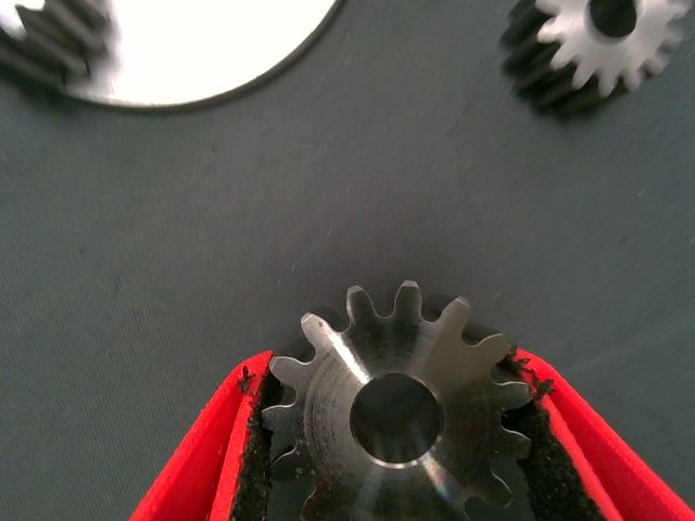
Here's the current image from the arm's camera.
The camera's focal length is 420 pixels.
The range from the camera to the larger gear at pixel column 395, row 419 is 0.08 m.
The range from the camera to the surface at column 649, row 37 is 0.12 m.
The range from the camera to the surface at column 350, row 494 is 0.07 m.
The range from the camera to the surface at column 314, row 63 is 0.13 m.
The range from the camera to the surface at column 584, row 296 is 0.15 m.
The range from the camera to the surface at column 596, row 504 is 0.06 m.
